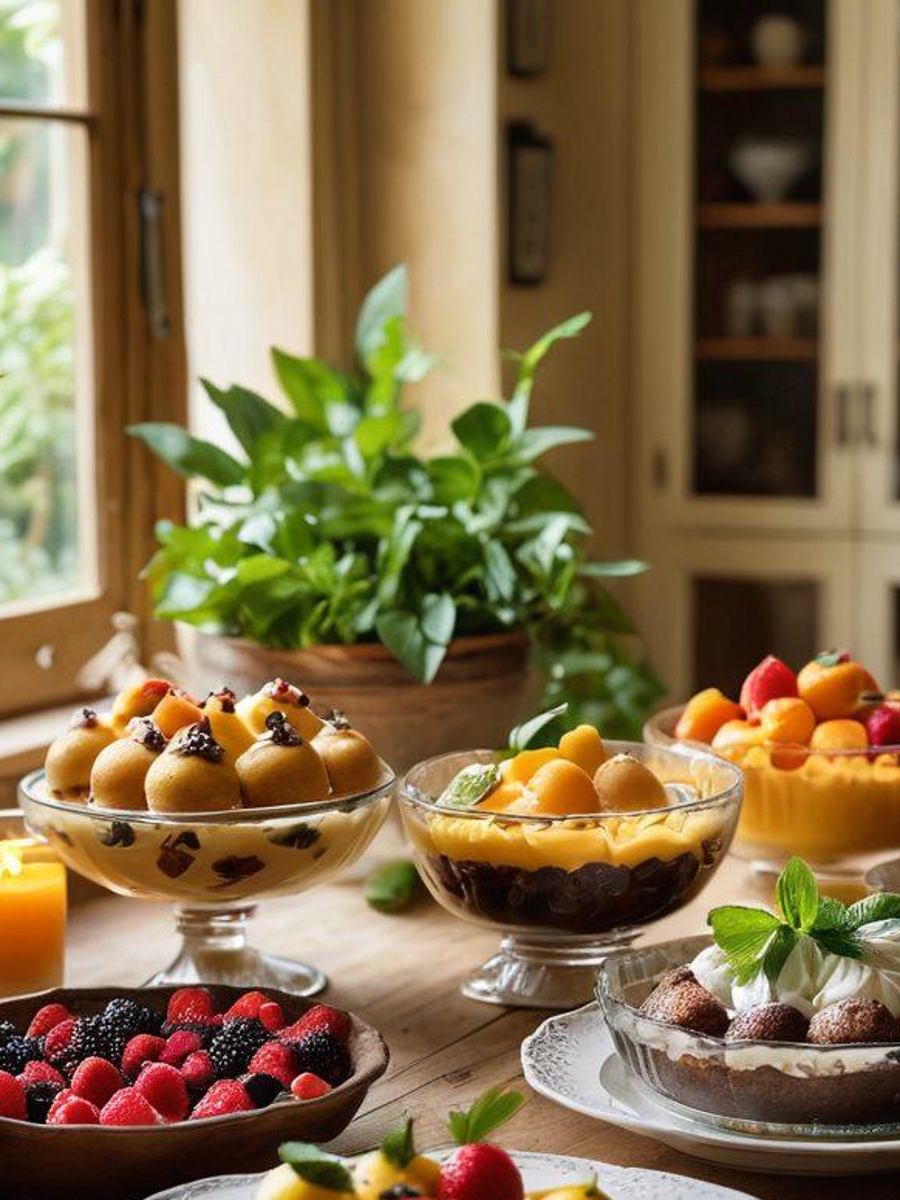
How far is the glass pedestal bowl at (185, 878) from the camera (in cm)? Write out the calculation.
Edge pixels: (17, 800), (393, 798)
True size ≈ 25.3 cm
Size in the image = √((393 − 17)² + (800 − 798)²) = 376 px
Focal length ≈ 2220 px
Depth = focal length × true size ÷ size in the image = 2220 × 25.3 ÷ 376 = 149.4 cm
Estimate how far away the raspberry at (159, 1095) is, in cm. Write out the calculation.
Edge pixels: (142, 1069), (187, 1115)
True size ≈ 3.6 cm
Size in the image = √((187 − 142)² + (1115 − 1069)²) = 64 px
Depth = focal length × true size ÷ size in the image = 2220 × 3.6 ÷ 64 = 124.9 cm
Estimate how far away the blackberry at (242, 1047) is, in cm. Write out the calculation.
Edge pixels: (208, 1037), (272, 1037)
True size ≈ 3.6 cm
Size in the image = 272 − 208 = 64 px
Depth = focal length × true size ÷ size in the image = 2220 × 3.6 ÷ 64 = 124.9 cm
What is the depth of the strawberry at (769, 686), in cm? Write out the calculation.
Edge pixels: (739, 702), (797, 677)
True size ≈ 5.3 cm
Size in the image = √((797 − 739)² + (702 − 677)²) = 63 px
Depth = focal length × true size ÷ size in the image = 2220 × 5.3 ÷ 63 = 186.8 cm
